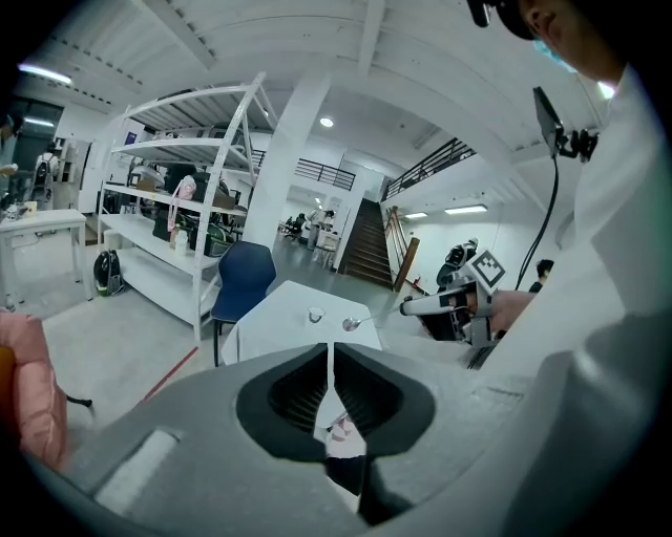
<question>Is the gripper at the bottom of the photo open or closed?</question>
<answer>The gripper appears almost closed, with only a narrow gap between its black fingers.</answer>
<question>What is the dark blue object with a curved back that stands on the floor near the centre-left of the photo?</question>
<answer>It is a chair.</answer>
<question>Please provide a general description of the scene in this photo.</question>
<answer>The photo shows a bright, white-walled indoor workspace seen through a wide-angle lens, with black gripper fingers in the foreground and a person in white at the right. A white table stands in the middle, with storage shelving to the left and a staircase leading up to a railed upper level in the background. Other people can be seen further away in the room.</answer>
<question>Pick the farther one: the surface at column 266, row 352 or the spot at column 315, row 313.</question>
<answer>The spot at column 315, row 313.</answer>
